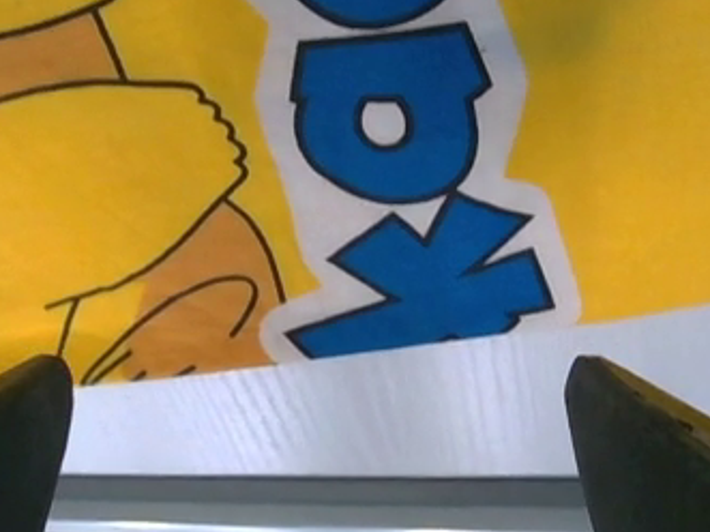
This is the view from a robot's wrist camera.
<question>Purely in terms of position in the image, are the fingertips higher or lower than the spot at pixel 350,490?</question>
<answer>higher</answer>
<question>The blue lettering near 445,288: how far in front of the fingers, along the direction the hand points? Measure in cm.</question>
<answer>5.4 centimeters</answer>
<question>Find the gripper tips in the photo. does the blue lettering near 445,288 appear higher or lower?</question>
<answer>higher</answer>
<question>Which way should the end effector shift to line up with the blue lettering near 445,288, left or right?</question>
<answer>right</answer>
